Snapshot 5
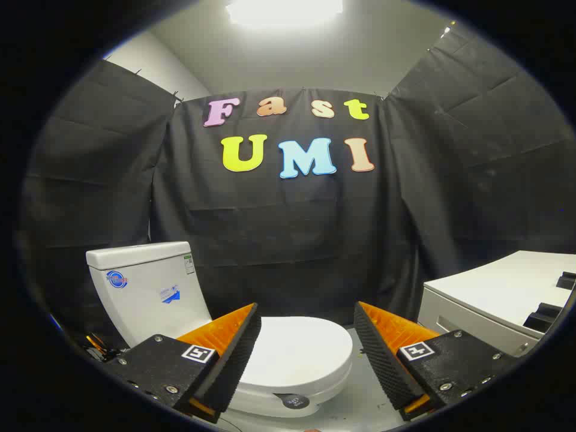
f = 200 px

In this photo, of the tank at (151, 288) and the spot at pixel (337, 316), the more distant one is the spot at pixel (337, 316).
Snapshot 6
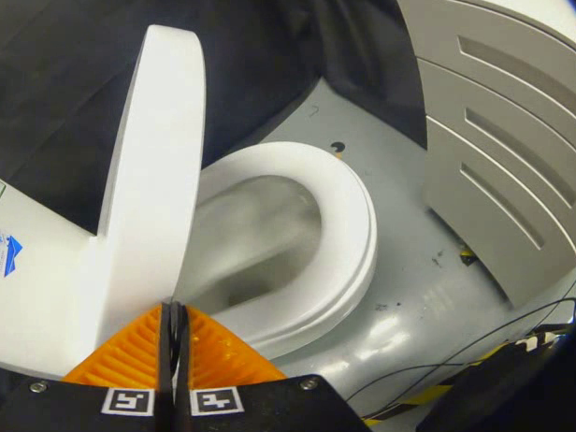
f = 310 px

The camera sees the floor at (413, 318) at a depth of 586 mm.
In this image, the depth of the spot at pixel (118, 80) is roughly 764 mm.
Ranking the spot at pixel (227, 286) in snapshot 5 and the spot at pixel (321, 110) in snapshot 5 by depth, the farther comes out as the spot at pixel (321, 110) in snapshot 5.
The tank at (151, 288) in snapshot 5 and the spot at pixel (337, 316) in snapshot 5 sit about 1086 mm from each other.
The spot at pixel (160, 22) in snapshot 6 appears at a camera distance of 719 mm.
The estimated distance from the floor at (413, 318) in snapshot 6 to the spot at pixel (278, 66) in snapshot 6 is 1041 mm.
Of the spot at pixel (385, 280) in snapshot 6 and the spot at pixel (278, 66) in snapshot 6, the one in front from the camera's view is the spot at pixel (385, 280) in snapshot 6.
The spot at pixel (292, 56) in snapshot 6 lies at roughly 1057 mm from the camera.
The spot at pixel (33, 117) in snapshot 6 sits 665 mm from the camera.
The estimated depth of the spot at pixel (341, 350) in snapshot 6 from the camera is 591 mm.
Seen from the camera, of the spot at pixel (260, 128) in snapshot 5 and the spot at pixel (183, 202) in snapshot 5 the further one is the spot at pixel (260, 128) in snapshot 5.
